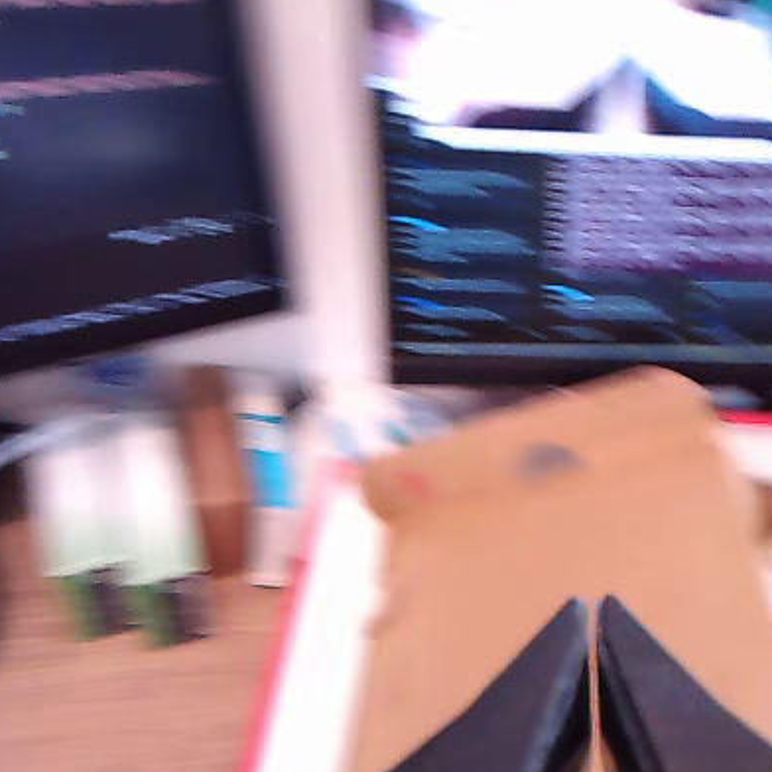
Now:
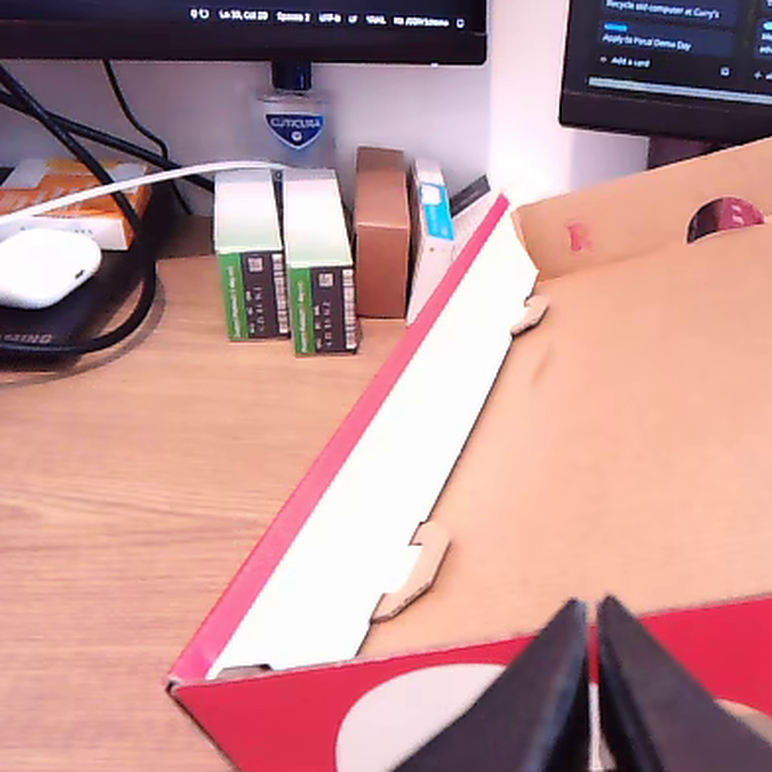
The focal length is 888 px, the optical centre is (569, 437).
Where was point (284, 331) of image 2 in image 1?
[134, 624]
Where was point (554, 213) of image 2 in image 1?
[395, 471]
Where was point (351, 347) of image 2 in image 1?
[207, 632]
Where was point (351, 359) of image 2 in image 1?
[210, 646]
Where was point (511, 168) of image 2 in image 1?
[344, 380]
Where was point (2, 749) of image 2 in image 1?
out of view
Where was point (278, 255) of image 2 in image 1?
[119, 568]
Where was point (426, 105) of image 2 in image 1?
[252, 333]
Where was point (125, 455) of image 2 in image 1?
out of view
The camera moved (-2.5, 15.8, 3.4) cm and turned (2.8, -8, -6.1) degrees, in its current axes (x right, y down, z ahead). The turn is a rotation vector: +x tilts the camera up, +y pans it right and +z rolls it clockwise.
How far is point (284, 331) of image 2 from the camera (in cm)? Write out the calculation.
Match in image 1: (134, 624)
Lens distortion: small
With the camera's turn undone = (134, 624) rotated by (-2.8, 8, 6.1) degrees = (257, 619)
Disparity in y = 619 - 331 = 288 px
Pixels from centre = 619 - 437 = 182 px
Depth = (focal length * move down - pixels from centre * move ahead) / disparity = (888 * 15.8 - 182 * 3.4) / 288 = (14030.4 - 618.8) / 288 = 13411.6 / 288 = 46.6 cm
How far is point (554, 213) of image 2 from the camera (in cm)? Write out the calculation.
Match in image 1: (395, 471)
Lens distortion: small
With the camera's turn undone = (395, 471) rotated by (-2.8, 8, 6.1) degrees = (516, 502)
Disparity in y = 502 - 213 = 289 px
Pixels from centre = 502 - 437 = 65 px
Depth = (focal length * move down - pixels from centre * move ahead) / disparity = (888 * 15.8 - 65 * 3.4) / 289 = (14030.4 - 221) / 289 = 13809.4 / 289 = 47.8 cm
